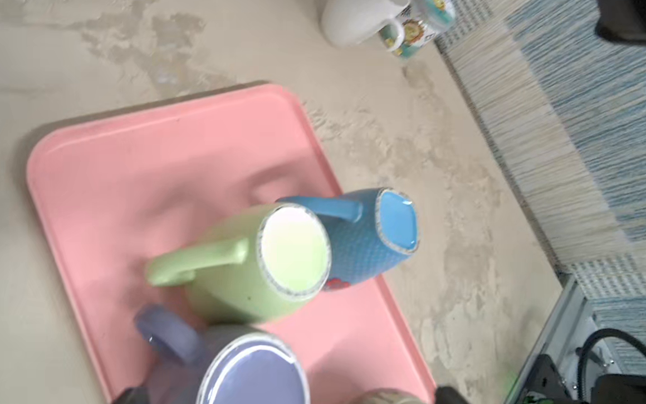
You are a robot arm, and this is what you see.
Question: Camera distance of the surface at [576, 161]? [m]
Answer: 0.667 meters

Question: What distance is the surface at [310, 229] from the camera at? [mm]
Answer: 261 millimeters

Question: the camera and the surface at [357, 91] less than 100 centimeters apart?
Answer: Yes

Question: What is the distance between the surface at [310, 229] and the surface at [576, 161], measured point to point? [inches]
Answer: 23.6 inches

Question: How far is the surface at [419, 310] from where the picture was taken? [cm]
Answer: 45.9 centimeters

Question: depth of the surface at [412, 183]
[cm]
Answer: 52.4 centimeters

